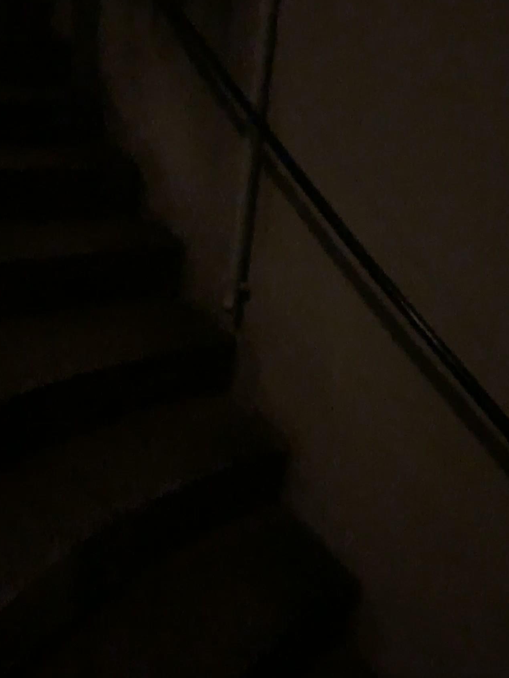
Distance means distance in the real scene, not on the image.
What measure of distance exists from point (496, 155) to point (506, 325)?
0.96 ft

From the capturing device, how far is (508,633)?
1190mm

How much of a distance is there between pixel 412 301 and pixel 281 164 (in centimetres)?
53

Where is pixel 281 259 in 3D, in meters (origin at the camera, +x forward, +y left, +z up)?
(1.63, -0.07, 0.20)

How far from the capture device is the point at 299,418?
5.40 ft

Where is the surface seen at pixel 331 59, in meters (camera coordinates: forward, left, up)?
(1.36, -0.17, 0.60)

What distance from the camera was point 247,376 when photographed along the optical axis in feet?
5.98

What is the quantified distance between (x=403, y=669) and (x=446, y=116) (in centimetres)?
116

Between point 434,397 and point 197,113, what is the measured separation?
1088 mm

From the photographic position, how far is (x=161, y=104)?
1.99 m

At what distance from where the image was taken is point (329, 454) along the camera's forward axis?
1562mm

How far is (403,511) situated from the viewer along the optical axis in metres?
1.37

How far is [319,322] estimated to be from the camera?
153 centimetres

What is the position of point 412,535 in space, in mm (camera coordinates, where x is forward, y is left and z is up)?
(1362, -333, -412)

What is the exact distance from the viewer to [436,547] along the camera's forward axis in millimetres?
1310

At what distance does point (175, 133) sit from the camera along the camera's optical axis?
195cm
